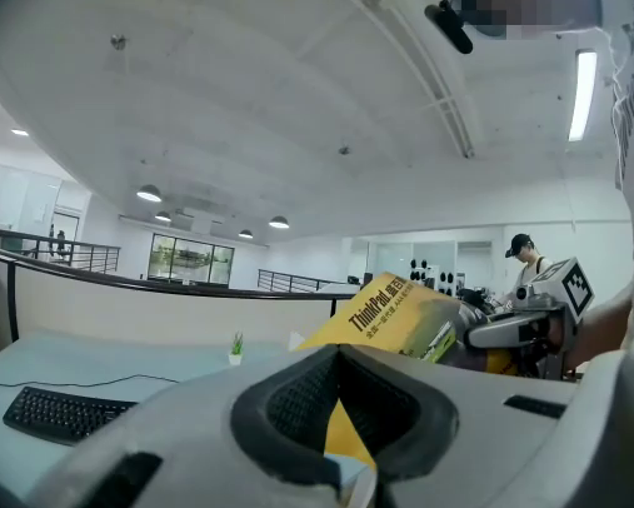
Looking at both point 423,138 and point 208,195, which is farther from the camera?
point 208,195

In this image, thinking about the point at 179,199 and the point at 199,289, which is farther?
the point at 179,199

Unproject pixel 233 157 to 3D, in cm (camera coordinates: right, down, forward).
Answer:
(-192.8, -218.3, 385.3)

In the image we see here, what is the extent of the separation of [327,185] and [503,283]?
494.3 centimetres

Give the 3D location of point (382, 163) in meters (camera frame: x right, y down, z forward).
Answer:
(1.367, -1.953, 3.642)

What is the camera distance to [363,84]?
194.3 centimetres

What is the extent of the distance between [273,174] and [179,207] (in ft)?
11.18

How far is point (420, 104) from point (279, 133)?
7.971 feet

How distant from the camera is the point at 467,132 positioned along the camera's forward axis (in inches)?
77.17

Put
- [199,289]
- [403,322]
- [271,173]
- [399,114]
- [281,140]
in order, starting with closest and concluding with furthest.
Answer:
[403,322] < [199,289] < [399,114] < [281,140] < [271,173]

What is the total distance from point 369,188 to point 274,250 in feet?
13.13

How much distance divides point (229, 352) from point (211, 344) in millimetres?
121

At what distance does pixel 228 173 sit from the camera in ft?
14.62

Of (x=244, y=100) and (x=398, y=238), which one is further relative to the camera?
(x=398, y=238)

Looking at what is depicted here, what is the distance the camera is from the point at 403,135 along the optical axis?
2726mm

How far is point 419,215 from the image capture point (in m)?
3.19

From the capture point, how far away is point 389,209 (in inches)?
144.26

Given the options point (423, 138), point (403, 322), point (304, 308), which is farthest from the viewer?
point (423, 138)

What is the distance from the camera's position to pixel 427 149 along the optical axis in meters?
2.90

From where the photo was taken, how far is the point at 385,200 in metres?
3.75

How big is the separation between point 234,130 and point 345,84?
2206 mm

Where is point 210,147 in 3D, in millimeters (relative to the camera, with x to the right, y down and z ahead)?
(-2304, -2262, 3463)

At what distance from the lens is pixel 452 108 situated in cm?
166.6
